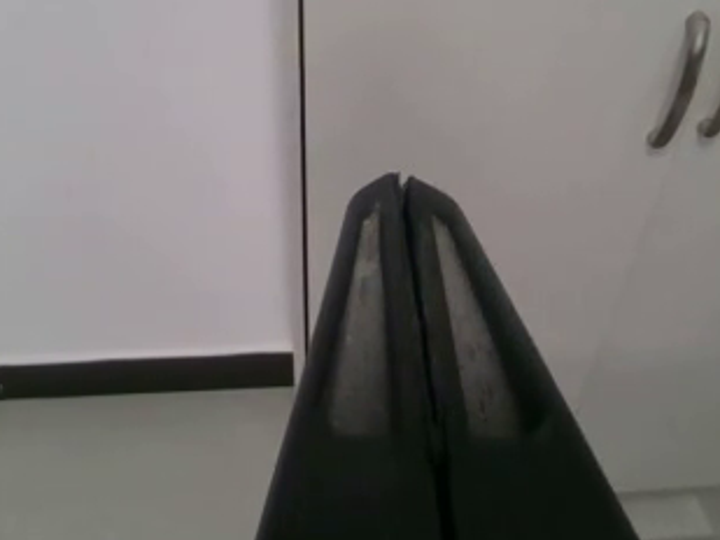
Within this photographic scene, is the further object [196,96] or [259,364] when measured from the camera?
[259,364]

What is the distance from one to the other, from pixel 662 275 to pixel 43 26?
1.705ft

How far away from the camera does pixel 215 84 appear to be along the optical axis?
66.9 centimetres

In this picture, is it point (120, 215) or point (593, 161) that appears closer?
point (593, 161)

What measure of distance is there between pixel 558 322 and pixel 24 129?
49.2 cm

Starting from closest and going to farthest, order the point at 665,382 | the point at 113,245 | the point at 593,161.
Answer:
1. the point at 593,161
2. the point at 665,382
3. the point at 113,245

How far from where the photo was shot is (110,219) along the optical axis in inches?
30.13

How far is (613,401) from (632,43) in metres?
0.342

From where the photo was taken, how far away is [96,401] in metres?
0.946

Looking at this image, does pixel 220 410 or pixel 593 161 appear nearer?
pixel 593 161

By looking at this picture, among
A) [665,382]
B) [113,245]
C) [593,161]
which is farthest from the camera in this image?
[113,245]

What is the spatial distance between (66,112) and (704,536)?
81.9 cm

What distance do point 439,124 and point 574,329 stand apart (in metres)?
0.222

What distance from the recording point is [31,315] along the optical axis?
0.849 meters

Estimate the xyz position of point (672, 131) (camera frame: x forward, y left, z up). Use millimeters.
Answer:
(426, -173, 78)

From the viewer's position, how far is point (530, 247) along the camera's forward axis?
49.4cm

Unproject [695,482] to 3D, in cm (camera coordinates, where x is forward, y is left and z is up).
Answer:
(77.0, -32.9, -20.9)

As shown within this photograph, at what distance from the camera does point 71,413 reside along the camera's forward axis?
0.935 meters

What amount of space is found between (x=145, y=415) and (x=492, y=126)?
668 mm

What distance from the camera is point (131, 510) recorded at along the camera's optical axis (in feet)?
2.821

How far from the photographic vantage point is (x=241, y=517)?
0.855 meters

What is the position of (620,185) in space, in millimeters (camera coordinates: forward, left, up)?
(466, -157, 52)

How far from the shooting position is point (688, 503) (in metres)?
0.886
